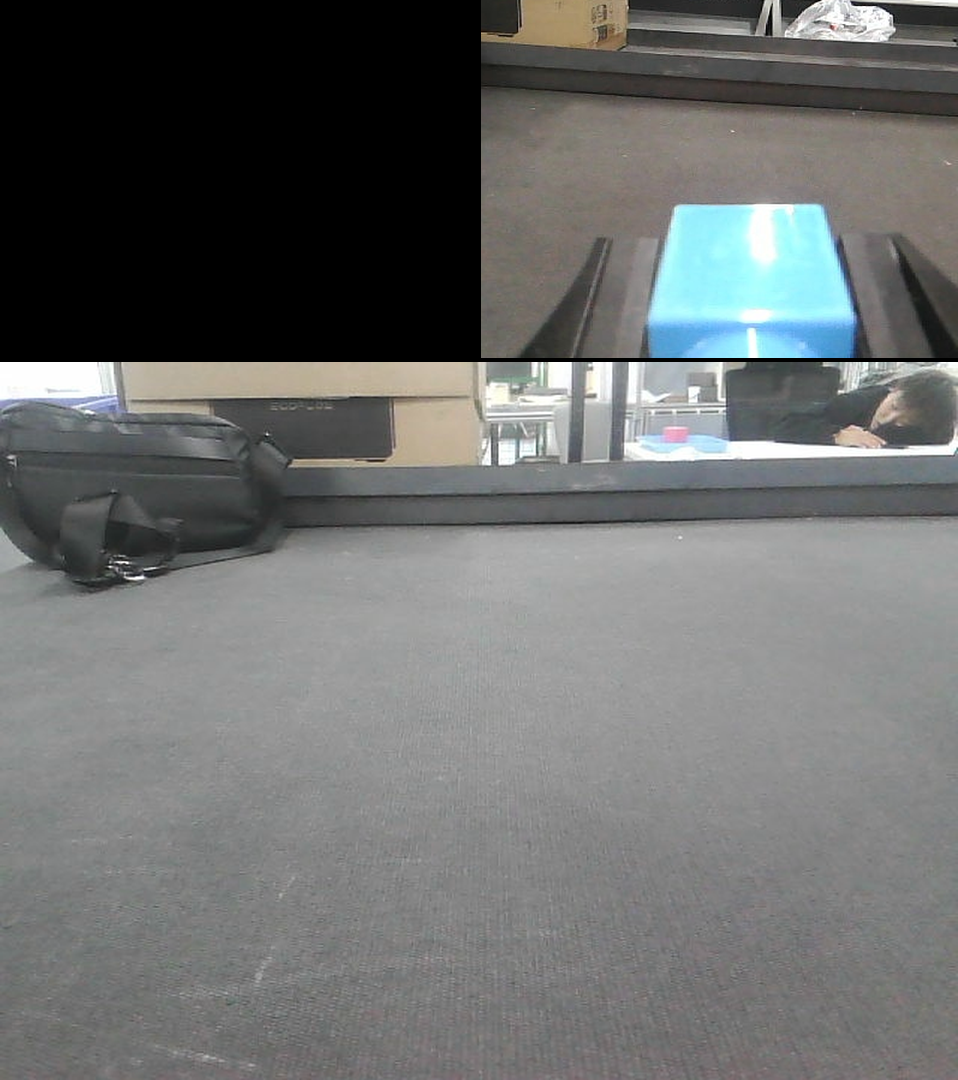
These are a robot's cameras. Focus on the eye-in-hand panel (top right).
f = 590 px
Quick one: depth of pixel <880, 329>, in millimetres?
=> Approximately 87 millimetres.
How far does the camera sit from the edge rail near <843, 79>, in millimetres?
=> Depth: 896 millimetres.
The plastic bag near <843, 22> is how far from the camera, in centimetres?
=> The camera is 151.3 centimetres from the plastic bag near <843, 22>.
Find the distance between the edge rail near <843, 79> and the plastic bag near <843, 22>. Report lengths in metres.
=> My estimate is 0.682 metres.
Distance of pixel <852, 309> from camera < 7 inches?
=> Yes.
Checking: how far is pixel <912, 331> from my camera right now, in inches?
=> 3.4 inches.
